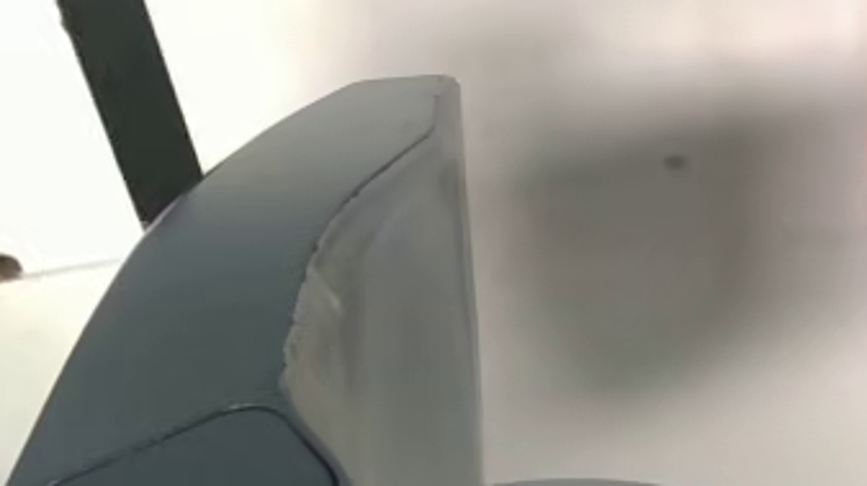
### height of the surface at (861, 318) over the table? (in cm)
The surface at (861, 318) is 0.0 cm above the table.

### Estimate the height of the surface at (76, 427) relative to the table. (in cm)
Measured up from the table, the surface at (76, 427) is at 16.8 cm.

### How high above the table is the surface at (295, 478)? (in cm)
Relative to the table, the height of the surface at (295, 478) is 17.5 cm.

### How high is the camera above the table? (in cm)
The lens's height over the table is 22.9 cm.

